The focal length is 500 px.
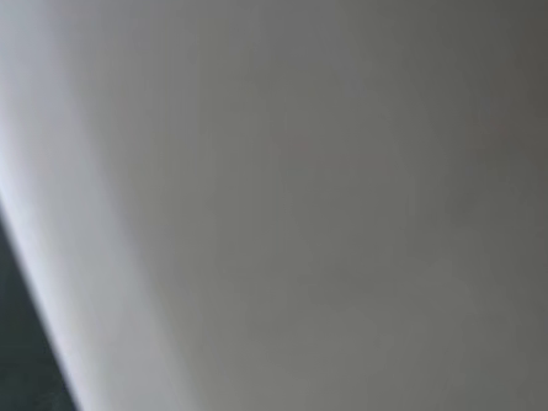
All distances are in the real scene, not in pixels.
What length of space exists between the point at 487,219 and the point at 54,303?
72mm

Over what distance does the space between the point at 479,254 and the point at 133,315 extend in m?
0.056

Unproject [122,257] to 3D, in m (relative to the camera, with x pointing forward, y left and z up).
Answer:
(0.083, 0.025, -0.009)

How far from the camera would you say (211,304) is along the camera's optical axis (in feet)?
0.264

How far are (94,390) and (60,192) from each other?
34mm

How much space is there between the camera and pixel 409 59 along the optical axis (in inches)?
2.82

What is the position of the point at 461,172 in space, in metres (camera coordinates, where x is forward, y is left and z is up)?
(0.071, -0.027, 0.005)

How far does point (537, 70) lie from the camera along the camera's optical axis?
0.222 feet

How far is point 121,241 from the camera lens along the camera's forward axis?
0.083 metres

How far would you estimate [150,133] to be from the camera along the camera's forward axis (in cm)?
8.1

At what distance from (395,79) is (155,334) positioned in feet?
0.181

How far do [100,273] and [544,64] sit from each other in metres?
0.075

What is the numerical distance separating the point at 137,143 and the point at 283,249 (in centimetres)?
2.9

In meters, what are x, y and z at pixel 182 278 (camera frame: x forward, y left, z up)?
(0.081, 0.015, -0.012)

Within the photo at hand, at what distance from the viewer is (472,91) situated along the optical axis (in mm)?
70

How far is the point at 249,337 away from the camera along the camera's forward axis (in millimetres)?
80

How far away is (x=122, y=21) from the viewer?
80 millimetres

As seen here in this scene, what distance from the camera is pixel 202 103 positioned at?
0.079m
